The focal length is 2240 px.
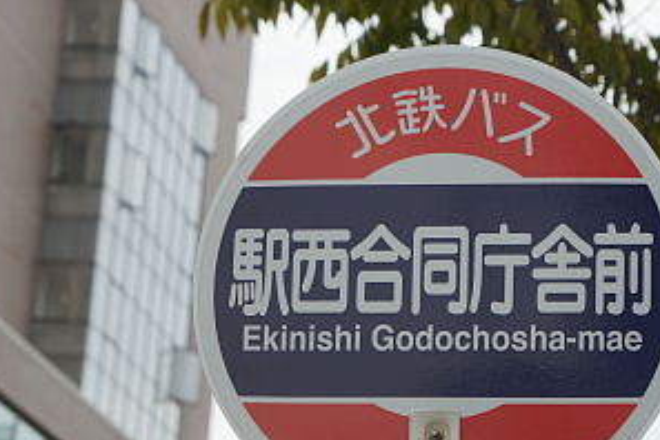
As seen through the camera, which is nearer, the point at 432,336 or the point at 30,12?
the point at 432,336

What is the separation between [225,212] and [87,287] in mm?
36304

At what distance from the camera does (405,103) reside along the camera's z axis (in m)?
3.43

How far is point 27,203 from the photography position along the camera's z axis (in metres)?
39.5

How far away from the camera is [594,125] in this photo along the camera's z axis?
343cm

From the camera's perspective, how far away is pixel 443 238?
10.8 ft

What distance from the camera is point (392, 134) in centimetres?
342

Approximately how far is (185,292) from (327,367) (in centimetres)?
4258

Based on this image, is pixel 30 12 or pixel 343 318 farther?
pixel 30 12

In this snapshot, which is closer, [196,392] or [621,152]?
[621,152]

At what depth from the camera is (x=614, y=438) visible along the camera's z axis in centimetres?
322

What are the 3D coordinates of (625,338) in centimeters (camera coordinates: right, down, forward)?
(43, 17, 326)

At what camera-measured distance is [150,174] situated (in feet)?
142

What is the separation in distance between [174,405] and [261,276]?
41511 mm

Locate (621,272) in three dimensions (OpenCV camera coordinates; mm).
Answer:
(425, 77, 3291)

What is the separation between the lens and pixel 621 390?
128 inches

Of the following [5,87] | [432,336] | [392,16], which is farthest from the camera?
[5,87]

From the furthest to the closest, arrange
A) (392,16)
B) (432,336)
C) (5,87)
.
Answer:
1. (5,87)
2. (392,16)
3. (432,336)

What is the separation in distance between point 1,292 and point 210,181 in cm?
976

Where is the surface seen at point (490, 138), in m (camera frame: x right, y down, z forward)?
(0.24, -0.12, 3.39)

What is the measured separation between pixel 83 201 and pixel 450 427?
122 ft

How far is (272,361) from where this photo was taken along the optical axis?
3310mm

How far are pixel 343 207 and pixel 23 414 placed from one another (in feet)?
103
